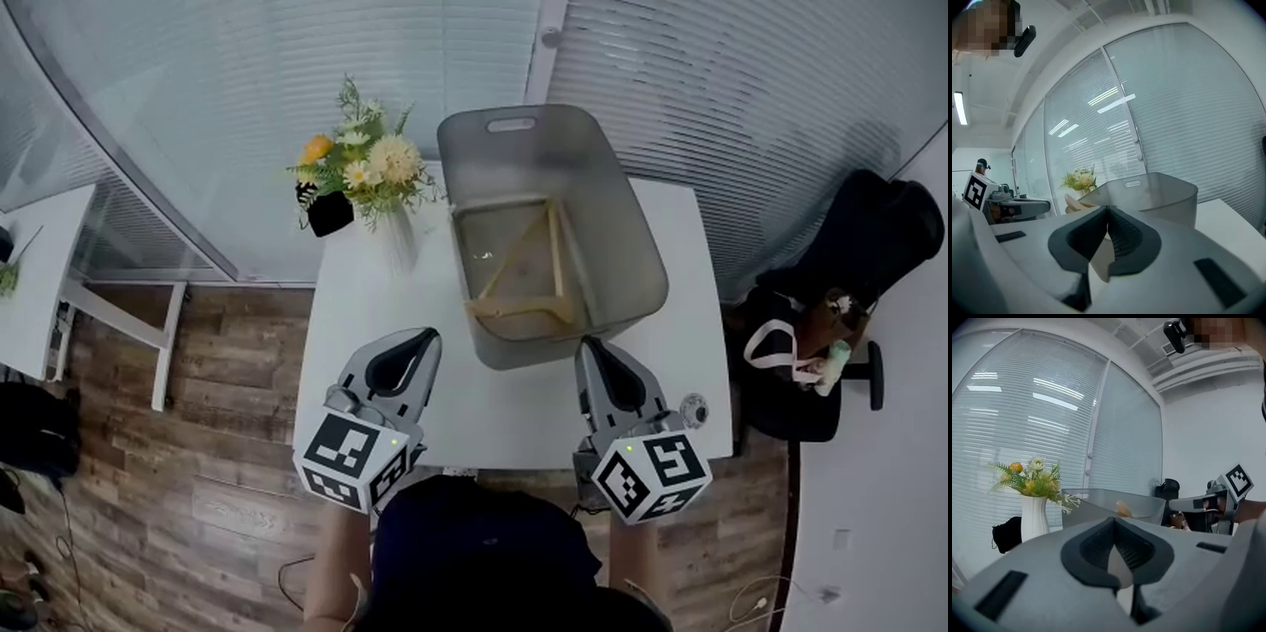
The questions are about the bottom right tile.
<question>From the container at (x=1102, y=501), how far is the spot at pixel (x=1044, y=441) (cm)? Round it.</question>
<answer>45 centimetres.</answer>
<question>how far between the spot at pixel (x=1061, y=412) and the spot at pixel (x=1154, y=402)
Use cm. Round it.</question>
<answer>144 centimetres.</answer>
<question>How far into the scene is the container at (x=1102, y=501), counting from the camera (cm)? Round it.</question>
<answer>50 centimetres.</answer>
